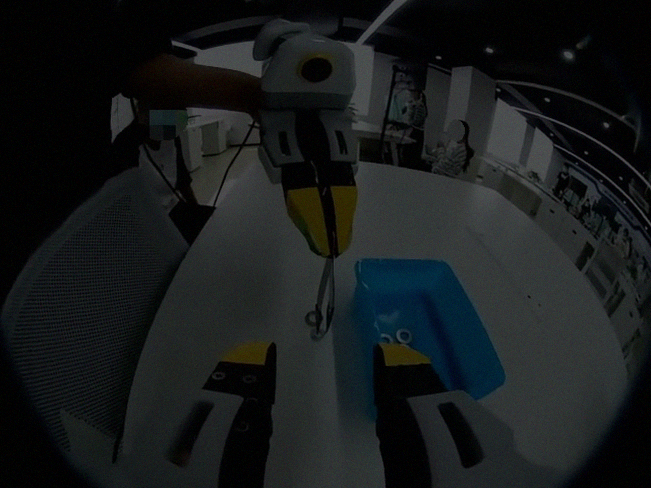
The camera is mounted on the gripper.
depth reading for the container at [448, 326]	21.2 centimeters
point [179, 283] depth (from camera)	23.4 centimeters
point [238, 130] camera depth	368.1 centimeters
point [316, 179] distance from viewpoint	14.8 centimeters
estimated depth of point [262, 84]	12.6 centimeters
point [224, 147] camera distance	358.1 centimeters
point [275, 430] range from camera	12.5 centimeters
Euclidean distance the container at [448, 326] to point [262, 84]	30.4 centimeters
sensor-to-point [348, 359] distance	18.9 centimeters
